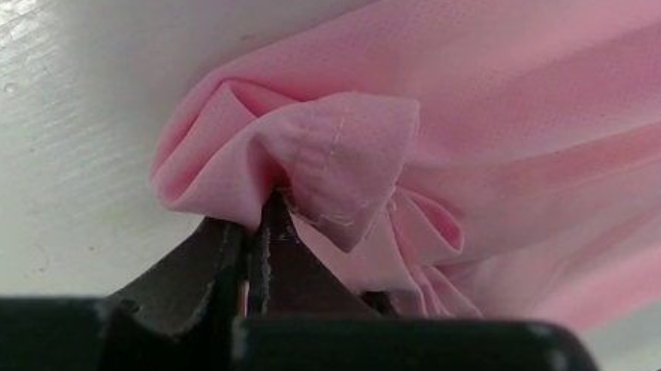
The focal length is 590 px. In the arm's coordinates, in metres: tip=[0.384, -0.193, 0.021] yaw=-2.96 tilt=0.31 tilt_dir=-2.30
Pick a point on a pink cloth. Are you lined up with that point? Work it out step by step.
Pink cloth: at (296, 149)
Going straight down, the gripper lands at: (250, 176)
Gap right in the picture ≈ 0.007 m
Gap up in the picture ≈ 0.024 m
Picture right, in the arm's axes = (cos(yaw), sin(yaw)) = (cos(-2.96), sin(-2.96)) = (-0.984, -0.181)
Picture up, in the arm's axes = (-sin(yaw), cos(yaw)) = (0.181, -0.984)
Move = gap right × picture right + gap up × picture up = 0.007 × (-0.984, -0.181) + 0.024 × (0.181, -0.984) = (-0.003, -0.025) m
Goal = tip + move = (0.384, -0.193) + (-0.003, -0.025) = (0.381, -0.218) m
Length of the move = √((-0.003)² + (-0.025)²) = 0.025 m
Lined up (within 0.02 m)? 0.025 ≥ 0.02, so no
